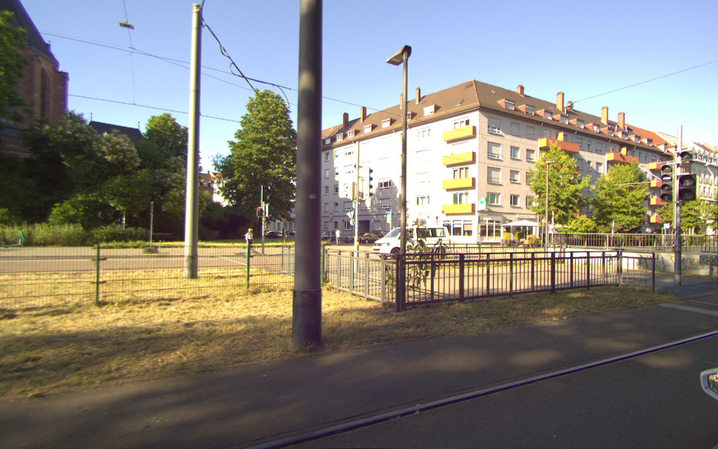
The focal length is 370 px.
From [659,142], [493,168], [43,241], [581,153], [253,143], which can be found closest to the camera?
[43,241]

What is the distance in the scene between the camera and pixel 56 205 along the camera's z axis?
25.8 metres

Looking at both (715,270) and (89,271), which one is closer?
(89,271)

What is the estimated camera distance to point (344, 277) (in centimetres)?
811

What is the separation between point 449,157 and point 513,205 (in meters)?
10.0

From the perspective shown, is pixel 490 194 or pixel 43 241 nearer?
pixel 43 241

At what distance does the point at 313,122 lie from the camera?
14.7 ft

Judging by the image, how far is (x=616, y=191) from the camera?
129 feet

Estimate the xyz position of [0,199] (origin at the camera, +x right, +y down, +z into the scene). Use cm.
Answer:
(-2438, -179, 2481)

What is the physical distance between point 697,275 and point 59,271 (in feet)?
55.4

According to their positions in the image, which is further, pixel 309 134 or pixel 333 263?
pixel 333 263

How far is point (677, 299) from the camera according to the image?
722cm

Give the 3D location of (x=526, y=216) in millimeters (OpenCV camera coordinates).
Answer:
(21041, -1357, 47029)

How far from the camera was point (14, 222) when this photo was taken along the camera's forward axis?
2348 centimetres

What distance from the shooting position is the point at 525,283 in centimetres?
817

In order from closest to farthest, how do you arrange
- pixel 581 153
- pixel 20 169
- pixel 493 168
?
pixel 20 169 → pixel 493 168 → pixel 581 153

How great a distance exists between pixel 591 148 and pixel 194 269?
198 feet

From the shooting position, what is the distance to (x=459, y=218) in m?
44.1

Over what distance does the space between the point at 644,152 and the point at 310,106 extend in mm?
76196

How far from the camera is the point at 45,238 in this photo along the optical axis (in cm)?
2132

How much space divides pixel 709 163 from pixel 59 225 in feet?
350

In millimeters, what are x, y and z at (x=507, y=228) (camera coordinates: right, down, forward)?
(18080, 123, 45685)

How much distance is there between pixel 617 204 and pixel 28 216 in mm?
51987
